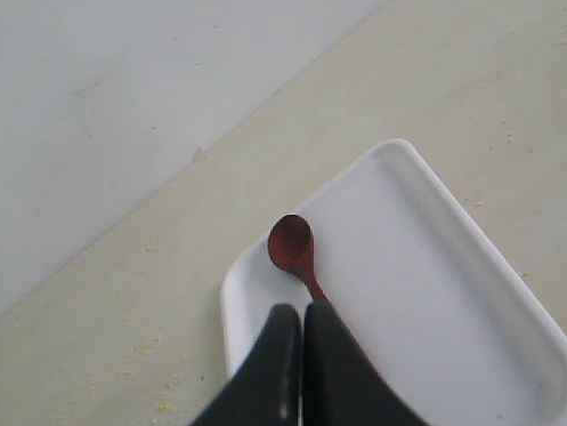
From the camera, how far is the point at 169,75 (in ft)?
2.124

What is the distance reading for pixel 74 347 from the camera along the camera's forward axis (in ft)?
1.945

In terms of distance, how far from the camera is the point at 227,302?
45.3cm

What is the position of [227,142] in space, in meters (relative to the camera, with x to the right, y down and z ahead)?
(-0.068, -0.086, 0.681)

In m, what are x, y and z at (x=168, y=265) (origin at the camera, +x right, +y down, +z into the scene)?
(-0.116, 0.053, 0.574)

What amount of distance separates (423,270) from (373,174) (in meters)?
0.116

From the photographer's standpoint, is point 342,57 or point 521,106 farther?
point 342,57

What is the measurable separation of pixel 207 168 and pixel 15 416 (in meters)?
0.322

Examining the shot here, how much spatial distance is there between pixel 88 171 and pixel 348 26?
1.189 feet

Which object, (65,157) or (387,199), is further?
(65,157)

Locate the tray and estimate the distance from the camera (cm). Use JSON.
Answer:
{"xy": [442, 286], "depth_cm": 33.4}

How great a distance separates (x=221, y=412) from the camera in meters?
0.077

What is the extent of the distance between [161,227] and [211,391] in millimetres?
277

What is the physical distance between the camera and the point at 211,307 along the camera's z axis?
47.3 cm

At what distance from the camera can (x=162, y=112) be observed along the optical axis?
673mm

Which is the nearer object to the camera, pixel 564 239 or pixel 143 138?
pixel 564 239

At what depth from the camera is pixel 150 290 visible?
564 mm

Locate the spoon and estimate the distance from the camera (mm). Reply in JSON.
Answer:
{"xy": [291, 246], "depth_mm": 452}

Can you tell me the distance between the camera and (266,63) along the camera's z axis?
0.652m
